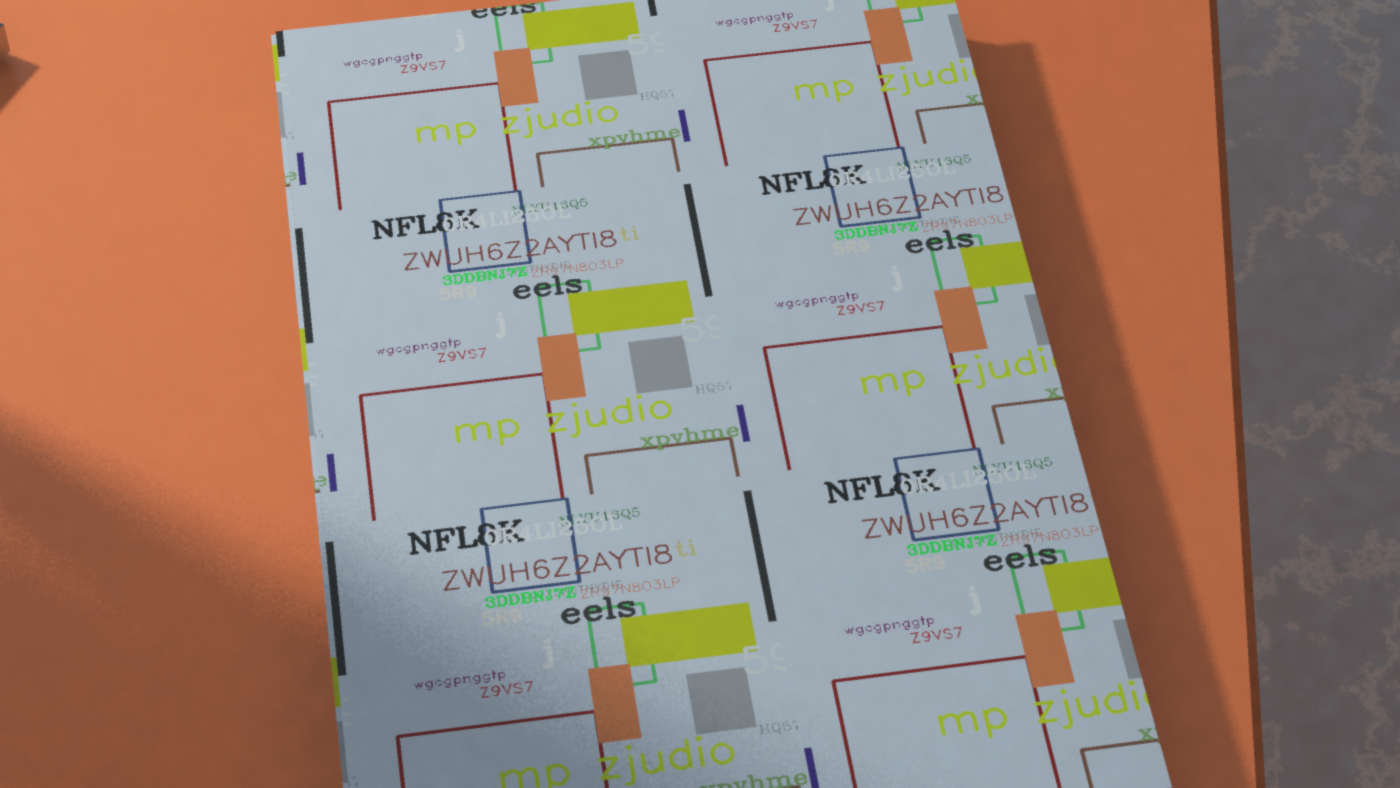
**Quick one: depth of pixel column 342, row 482?**
Pixel column 342, row 482 sits about 61.8 centimeters away.

**Which is at a greater distance from the camera, pixel column 420, row 573 or pixel column 1345, row 781?**
Pixel column 1345, row 781, it's more distant.

**Could you tell me how far apart pixel column 306, row 403 and pixel column 1345, row 781 really are?**
My estimate is 78.2 centimeters.

